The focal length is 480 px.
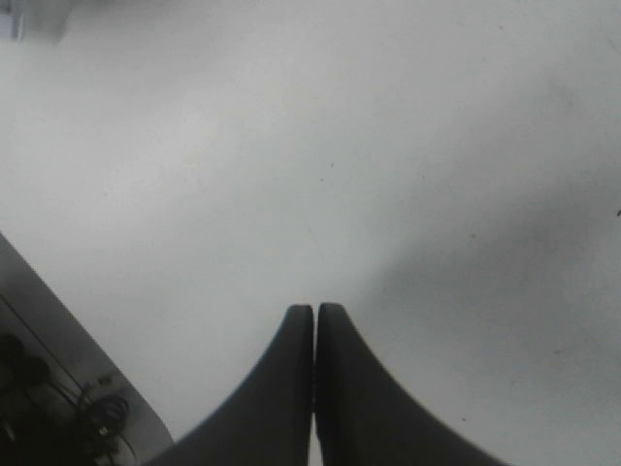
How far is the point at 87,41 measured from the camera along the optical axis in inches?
7.99

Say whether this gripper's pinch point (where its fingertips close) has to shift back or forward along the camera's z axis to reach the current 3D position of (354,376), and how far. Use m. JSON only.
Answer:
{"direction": "back", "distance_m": 0.036}

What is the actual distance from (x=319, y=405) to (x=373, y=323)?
0.10 metres

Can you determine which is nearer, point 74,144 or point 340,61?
point 340,61

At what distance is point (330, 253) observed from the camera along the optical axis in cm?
20.2

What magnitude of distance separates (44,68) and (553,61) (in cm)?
20.4

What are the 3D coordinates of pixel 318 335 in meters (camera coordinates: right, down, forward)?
(0.002, 0.026, 0.103)

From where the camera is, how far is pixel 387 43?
18.7 cm

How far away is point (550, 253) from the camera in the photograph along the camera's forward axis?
19.1 cm

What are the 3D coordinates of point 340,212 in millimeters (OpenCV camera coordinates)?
(12, -1, 199)

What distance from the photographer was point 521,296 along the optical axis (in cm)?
19.5

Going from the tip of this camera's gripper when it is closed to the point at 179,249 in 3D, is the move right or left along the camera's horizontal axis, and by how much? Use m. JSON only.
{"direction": "left", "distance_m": 0.057}

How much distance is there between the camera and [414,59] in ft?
0.61

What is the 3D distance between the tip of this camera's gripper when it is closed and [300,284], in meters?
0.09

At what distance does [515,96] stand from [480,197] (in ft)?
0.13

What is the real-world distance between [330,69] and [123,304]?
0.448 ft

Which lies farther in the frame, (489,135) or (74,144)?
(74,144)

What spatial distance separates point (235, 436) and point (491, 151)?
156 millimetres

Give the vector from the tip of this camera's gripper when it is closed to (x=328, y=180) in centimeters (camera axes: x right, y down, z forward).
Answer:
(0.7, -4.5, 7.7)

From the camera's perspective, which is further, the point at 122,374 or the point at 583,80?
the point at 122,374

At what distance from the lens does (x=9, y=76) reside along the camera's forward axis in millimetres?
210

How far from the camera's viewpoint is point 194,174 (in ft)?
0.67

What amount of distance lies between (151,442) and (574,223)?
0.683 ft

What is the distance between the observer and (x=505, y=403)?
0.20 m

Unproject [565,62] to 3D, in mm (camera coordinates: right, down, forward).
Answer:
(94, -56, 180)
